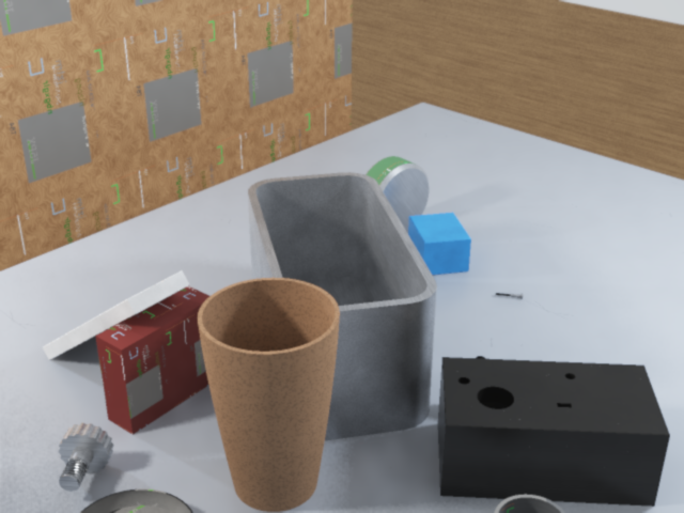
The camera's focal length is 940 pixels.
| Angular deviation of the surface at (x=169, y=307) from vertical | 90 degrees |
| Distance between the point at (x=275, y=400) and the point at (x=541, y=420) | 19.4 centimeters |
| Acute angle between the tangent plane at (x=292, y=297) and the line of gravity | 3 degrees |
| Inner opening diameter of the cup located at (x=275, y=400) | 8.9 centimeters |
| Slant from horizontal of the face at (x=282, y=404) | 84 degrees |
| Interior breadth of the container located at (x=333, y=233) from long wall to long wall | 10.8 centimeters |
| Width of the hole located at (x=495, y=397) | 2.7 centimeters |
